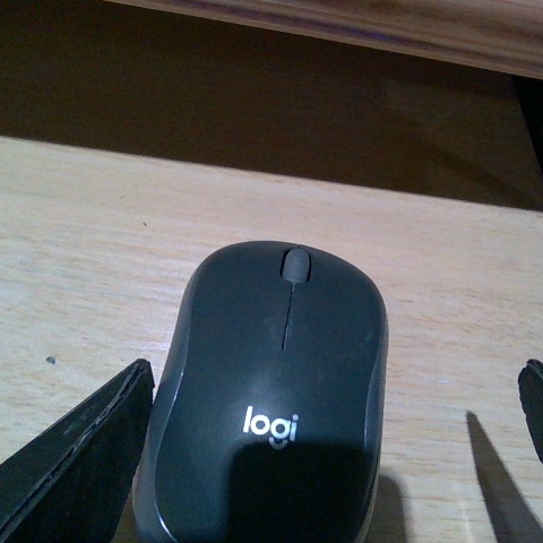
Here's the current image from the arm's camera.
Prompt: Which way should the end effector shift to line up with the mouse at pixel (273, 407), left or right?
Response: Left

